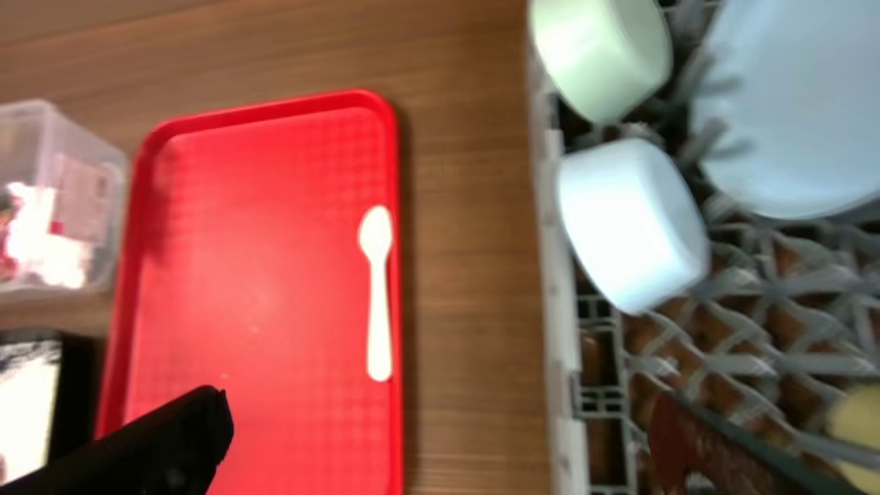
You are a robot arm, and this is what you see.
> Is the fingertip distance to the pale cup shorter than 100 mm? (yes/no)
no
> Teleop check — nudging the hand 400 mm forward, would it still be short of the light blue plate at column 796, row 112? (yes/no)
no
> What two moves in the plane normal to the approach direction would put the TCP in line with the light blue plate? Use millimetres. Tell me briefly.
You'd go 233 mm right and 32 mm up.
